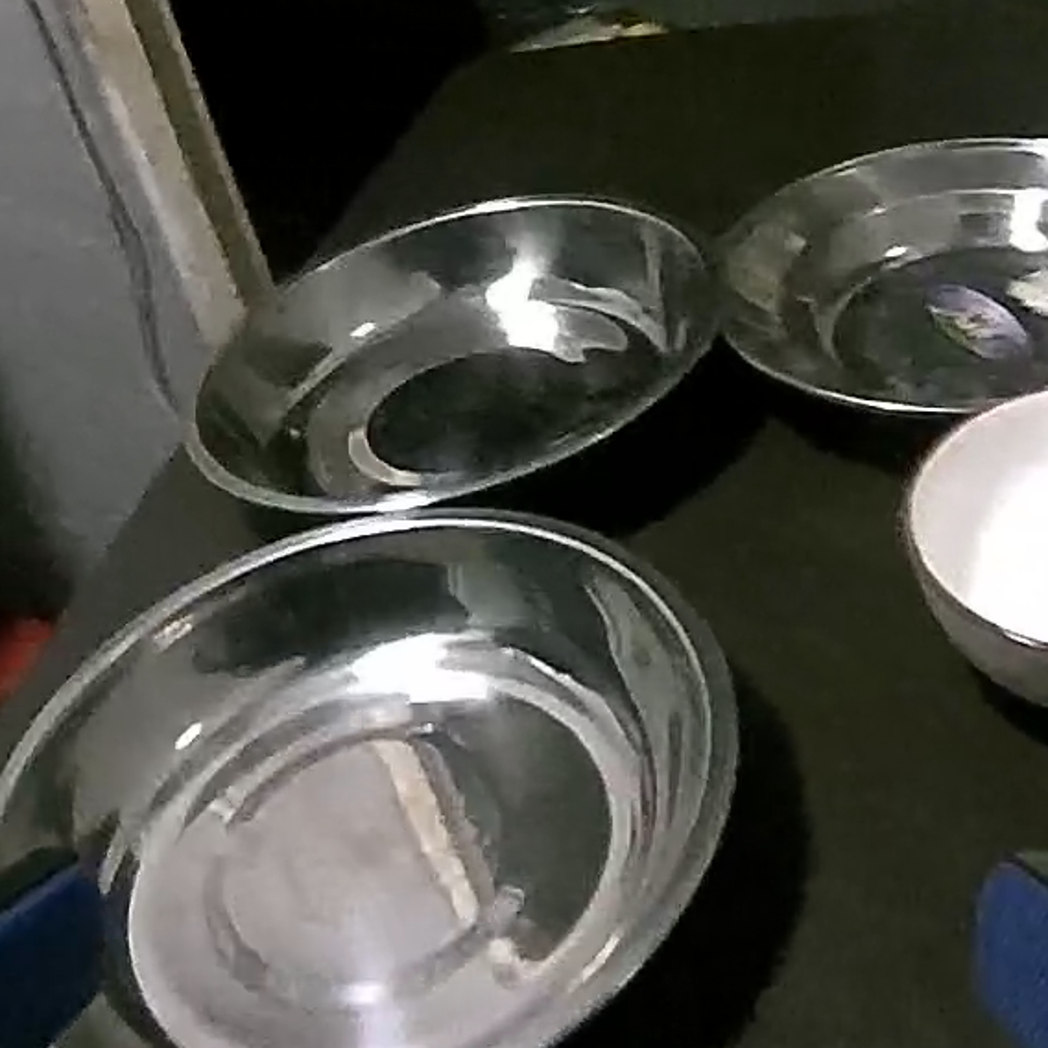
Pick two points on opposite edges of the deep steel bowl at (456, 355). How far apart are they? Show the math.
Physical span ≈ 16.2 cm
Edge pixels: (194, 460), (703, 257)
Span in pixels = √((703 - 194)² + (460 - 257)²) = 548 px
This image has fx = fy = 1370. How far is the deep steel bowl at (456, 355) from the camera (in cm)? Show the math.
Depth = focal length · physical span / span in pixels = 1370 · 16.2 / 548 = 40.5 cm
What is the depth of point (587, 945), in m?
0.24
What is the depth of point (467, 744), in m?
0.30
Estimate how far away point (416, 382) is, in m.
0.44
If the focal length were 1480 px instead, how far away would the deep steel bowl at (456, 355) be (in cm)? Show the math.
Depth = focal length · physical span / span in pixels = 1480 · 16.2 / 548 = 43.8 cm
